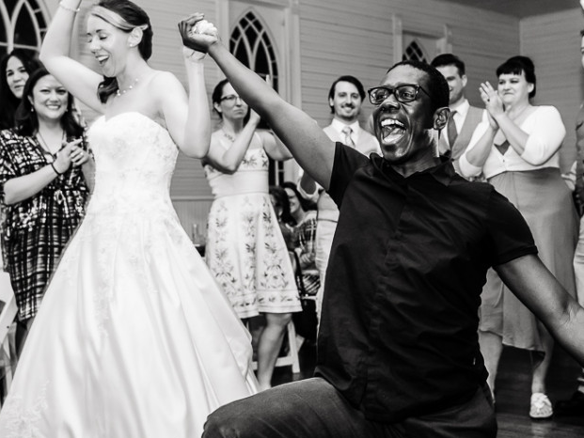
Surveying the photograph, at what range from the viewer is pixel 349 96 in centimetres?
461

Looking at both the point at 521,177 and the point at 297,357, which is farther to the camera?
the point at 297,357

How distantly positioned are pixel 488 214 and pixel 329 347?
1.51 feet

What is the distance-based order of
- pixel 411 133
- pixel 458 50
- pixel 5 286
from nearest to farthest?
pixel 411 133
pixel 5 286
pixel 458 50

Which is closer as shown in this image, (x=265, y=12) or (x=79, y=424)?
(x=79, y=424)

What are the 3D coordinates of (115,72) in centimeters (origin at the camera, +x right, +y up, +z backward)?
(-63, 52, -308)

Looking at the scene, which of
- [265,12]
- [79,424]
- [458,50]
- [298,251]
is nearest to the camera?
[79,424]

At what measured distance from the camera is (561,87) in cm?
1219

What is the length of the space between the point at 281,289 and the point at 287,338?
1.66 meters

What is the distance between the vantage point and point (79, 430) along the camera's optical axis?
265cm

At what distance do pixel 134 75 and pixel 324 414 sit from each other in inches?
65.6

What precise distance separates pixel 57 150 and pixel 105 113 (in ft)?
2.18

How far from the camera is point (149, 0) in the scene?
8297 mm

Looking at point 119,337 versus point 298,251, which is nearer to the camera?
point 119,337

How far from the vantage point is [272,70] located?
9682mm

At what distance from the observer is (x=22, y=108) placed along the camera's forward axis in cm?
373

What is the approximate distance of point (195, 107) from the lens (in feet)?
9.25

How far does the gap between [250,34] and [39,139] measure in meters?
6.03

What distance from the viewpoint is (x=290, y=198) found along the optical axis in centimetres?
752

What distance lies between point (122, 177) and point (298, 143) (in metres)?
1.13

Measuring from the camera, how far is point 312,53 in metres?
9.76

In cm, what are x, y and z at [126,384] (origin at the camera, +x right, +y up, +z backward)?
(-50, -50, -264)

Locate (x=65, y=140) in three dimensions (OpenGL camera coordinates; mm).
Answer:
(-981, 341, -3786)
